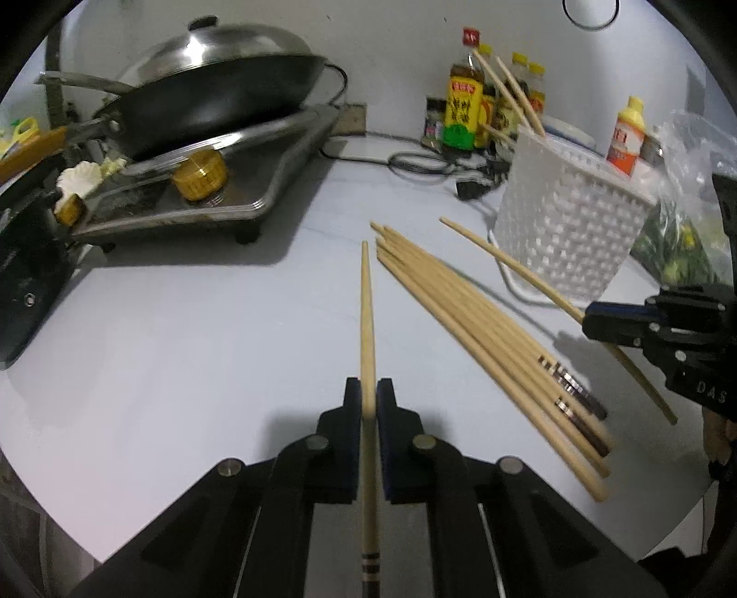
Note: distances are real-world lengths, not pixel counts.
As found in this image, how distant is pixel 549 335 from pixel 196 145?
13.73 inches

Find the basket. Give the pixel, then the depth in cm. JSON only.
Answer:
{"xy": [566, 229], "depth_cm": 14.2}

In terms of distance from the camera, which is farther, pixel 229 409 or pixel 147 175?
pixel 147 175

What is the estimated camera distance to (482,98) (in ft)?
1.150

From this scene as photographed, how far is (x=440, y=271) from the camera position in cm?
21.0

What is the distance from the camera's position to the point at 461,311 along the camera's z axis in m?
0.182

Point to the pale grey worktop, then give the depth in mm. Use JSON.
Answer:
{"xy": [184, 345], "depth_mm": 163}

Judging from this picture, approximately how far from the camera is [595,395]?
0.457 feet

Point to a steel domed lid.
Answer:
(217, 48)

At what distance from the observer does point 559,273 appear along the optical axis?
0.553ft

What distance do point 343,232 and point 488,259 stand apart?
0.435 ft

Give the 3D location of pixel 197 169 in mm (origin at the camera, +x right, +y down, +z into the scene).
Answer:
(-112, -97, 147)

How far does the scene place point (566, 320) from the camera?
0.604 ft

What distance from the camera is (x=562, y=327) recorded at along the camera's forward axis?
0.588 ft

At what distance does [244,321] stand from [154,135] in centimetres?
22.0

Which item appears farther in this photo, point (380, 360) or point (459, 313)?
point (459, 313)

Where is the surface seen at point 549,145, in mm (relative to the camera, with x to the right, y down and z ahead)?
(119, -109, 129)

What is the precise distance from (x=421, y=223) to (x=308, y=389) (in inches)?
7.70

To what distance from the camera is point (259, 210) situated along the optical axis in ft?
0.539

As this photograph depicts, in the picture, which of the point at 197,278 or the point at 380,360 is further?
the point at 197,278
